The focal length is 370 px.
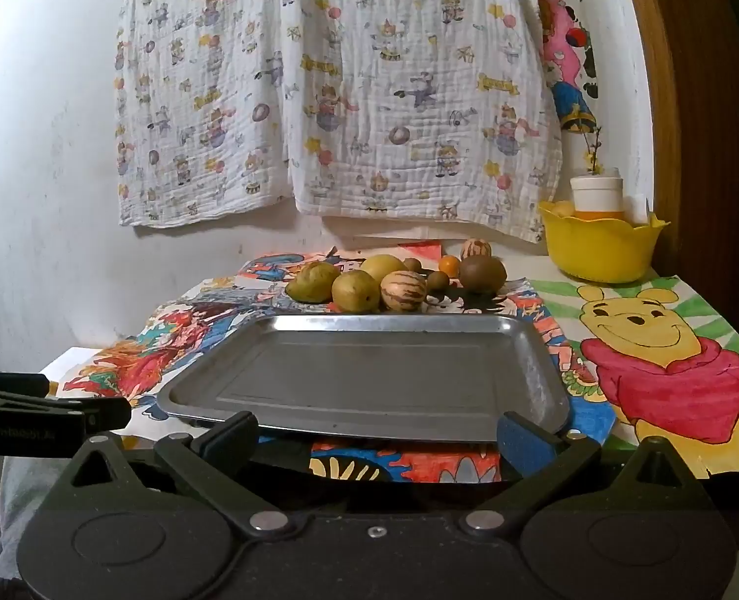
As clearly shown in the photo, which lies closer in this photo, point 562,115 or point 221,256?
point 562,115

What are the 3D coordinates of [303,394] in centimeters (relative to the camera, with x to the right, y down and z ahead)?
(-5.2, 7.4, 28.0)

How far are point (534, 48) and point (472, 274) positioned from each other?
40.6 centimetres

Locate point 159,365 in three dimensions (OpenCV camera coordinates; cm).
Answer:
(-22.8, 6.8, 34.9)

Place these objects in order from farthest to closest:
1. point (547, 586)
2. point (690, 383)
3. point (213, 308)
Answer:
1. point (213, 308)
2. point (690, 383)
3. point (547, 586)

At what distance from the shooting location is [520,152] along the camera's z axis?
53.5 centimetres

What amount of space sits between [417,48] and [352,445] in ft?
2.003

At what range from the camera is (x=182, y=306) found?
472 mm

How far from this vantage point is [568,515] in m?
0.048

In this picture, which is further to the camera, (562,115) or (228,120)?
(228,120)

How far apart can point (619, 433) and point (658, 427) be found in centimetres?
3.9

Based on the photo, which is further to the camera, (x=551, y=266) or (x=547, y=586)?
(x=551, y=266)

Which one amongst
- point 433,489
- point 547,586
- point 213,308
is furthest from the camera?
point 213,308

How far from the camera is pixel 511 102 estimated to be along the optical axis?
0.508 meters

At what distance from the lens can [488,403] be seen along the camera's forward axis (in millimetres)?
244

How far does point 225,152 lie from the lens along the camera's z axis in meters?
0.670

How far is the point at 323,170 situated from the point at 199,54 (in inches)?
16.67

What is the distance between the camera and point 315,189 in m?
0.602

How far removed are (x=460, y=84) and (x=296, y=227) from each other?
0.408 meters

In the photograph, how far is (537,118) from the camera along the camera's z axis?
1.643ft

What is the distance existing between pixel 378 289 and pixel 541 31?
543 millimetres

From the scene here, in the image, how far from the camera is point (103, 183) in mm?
774

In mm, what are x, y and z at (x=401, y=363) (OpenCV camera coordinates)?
(28, 55, 316)
